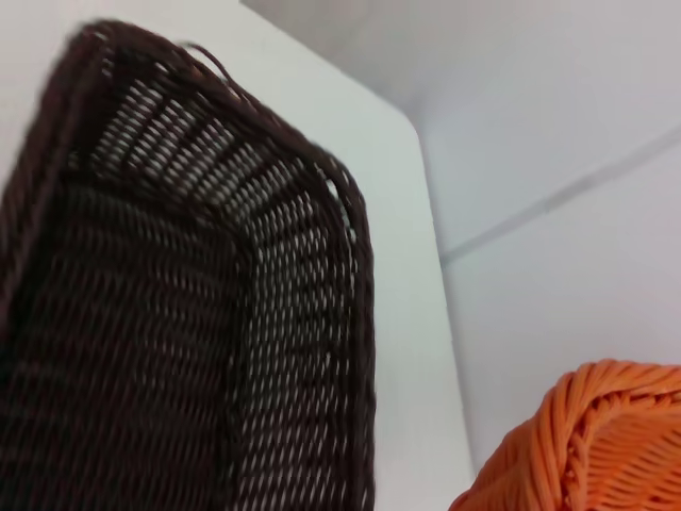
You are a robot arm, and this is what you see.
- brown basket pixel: [161, 320]
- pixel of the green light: not in view
